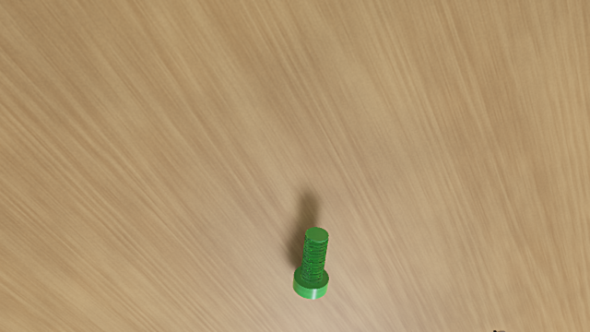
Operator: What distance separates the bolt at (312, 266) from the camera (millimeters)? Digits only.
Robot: 190
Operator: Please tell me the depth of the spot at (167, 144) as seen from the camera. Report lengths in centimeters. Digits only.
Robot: 16.6
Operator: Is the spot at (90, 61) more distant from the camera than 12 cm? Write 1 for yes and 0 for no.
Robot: 1
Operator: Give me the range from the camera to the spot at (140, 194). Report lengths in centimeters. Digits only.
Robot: 17.5
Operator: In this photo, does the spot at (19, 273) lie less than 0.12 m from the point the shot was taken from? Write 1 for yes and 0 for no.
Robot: 0
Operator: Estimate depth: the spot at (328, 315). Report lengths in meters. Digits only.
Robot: 0.225
